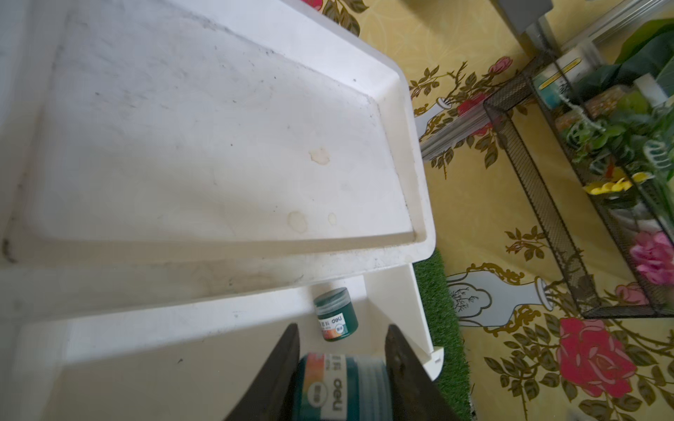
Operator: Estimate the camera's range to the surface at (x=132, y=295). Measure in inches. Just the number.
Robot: 3.5
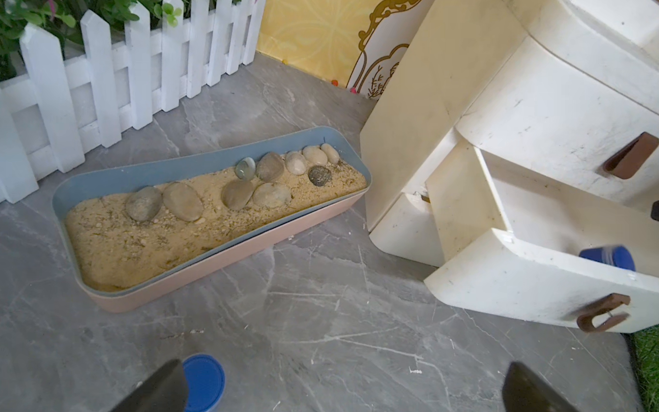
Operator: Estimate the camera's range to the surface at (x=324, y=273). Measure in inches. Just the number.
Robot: 12.5
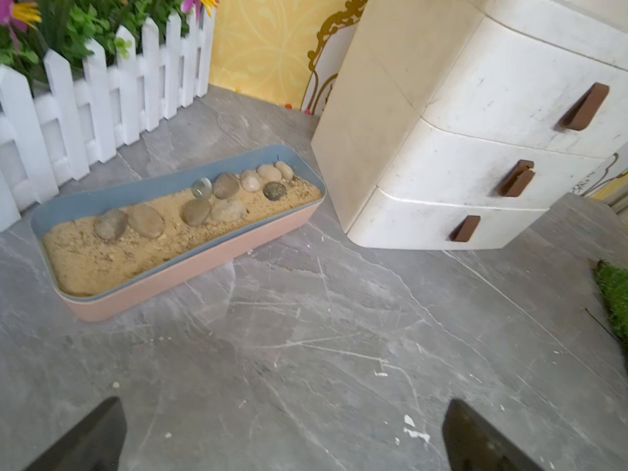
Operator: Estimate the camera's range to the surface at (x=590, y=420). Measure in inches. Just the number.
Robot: 14.5
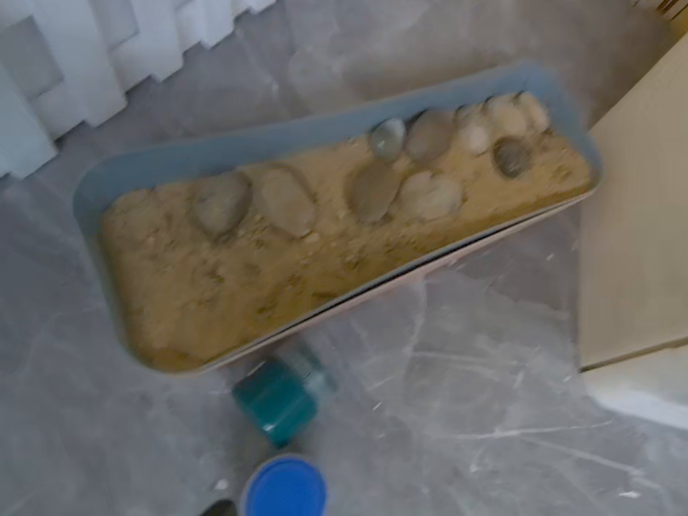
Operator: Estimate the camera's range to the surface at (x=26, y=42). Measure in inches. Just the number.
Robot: 8.7
